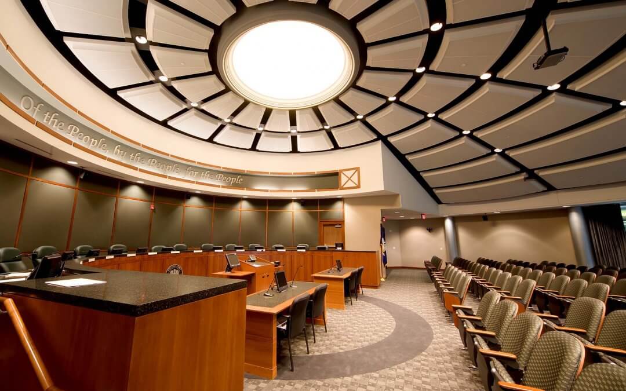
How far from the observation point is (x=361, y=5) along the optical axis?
4.00 meters

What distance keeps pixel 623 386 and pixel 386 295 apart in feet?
20.7

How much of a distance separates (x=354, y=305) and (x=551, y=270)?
18.5 ft

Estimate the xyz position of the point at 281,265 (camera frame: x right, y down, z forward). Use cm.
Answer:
(-113, 256, 895)

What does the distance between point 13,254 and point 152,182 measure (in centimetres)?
414

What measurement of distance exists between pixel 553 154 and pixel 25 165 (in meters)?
13.7

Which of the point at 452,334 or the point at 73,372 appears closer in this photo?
the point at 73,372

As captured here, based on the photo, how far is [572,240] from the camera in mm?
9992

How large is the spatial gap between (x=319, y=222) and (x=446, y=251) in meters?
7.57

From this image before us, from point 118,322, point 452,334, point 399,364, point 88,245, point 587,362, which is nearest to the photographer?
point 118,322

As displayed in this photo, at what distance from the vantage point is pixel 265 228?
10.9 metres

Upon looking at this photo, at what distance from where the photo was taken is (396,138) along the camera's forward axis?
8664 millimetres

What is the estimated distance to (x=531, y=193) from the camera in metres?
10.1

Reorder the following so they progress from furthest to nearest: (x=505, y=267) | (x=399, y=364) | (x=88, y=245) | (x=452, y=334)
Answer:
(x=505, y=267), (x=88, y=245), (x=452, y=334), (x=399, y=364)

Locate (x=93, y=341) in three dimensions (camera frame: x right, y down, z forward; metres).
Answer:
(-0.90, 0.60, 1.00)

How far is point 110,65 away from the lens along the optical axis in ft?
17.3

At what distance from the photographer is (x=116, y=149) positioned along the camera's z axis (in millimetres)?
6516

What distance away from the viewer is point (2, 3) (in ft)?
12.2

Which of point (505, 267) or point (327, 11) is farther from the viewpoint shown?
point (505, 267)

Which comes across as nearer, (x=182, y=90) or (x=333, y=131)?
(x=182, y=90)

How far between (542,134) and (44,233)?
12903 mm

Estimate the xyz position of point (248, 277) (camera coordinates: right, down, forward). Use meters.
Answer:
(-1.62, 2.06, 6.15)

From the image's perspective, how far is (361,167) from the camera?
373 inches
